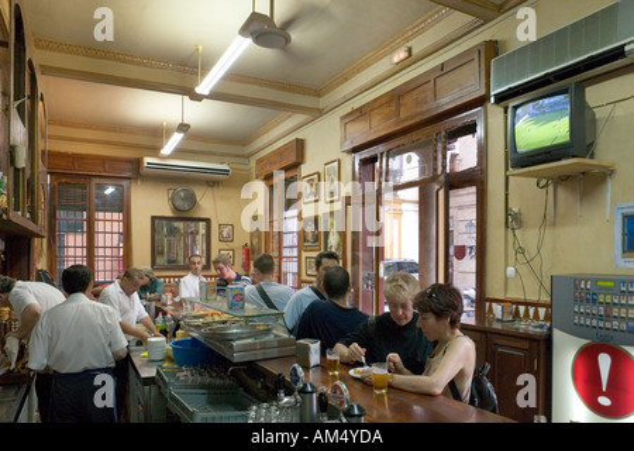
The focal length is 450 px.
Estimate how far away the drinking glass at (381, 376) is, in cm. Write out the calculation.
Edges: (380, 362), (380, 393)
True span ≈ 13.6 cm
Apparent span = 393 − 362 = 31 px
Distance from the camera = focal length × true span / apparent span = 450 × 13.6 / 31 = 197.4 cm
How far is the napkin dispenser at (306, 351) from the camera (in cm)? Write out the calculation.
Edges: (308, 338), (308, 368)
True span ≈ 15.3 cm
Apparent span = 368 − 338 = 30 px
Distance from the camera = focal length × true span / apparent span = 450 × 15.3 / 30 = 229.5 cm
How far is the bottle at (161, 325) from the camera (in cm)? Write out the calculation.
Edges: (158, 311), (164, 336)
True span ≈ 25.3 cm
Apparent span = √((164 − 158)² + (336 − 311)²) = 26 px
Distance from the camera = focal length × true span / apparent span = 450 × 25.3 / 26 = 437.9 cm
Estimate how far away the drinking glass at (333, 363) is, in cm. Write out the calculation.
Edges: (332, 349), (332, 376)
True span ≈ 13.2 cm
Apparent span = 376 − 349 = 27 px
Distance from the camera = focal length × true span / apparent span = 450 × 13.2 / 27 = 220.0 cm
